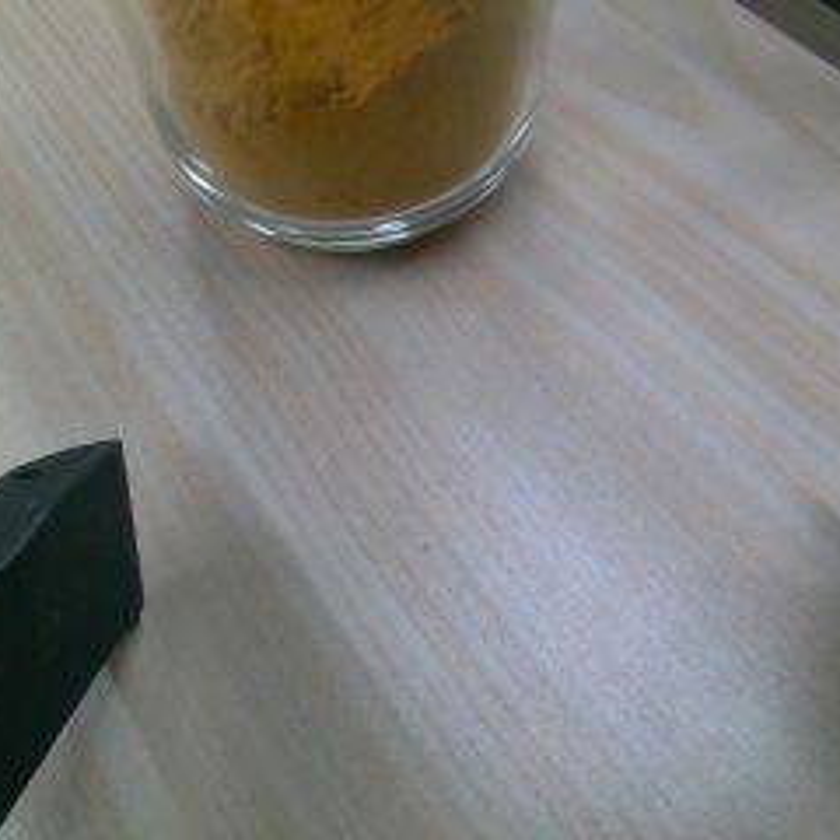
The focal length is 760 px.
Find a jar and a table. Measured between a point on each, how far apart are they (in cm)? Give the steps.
Jar: pixel (351, 106), depth ≈ 13.0 cm
Table: pixel (607, 435), depth ≈ 14.8 cm
Gap in the image plane ≈ 7.4 cm
Depth gap = 14.8 - 13.0 = 1.8 cm
Total distance = √(gap in the image plane² + depth gap²) = √(7.4² + 1.8²) = 7.6 cm
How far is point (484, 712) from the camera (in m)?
0.123
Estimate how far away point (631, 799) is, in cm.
11.8
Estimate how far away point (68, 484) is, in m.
0.082
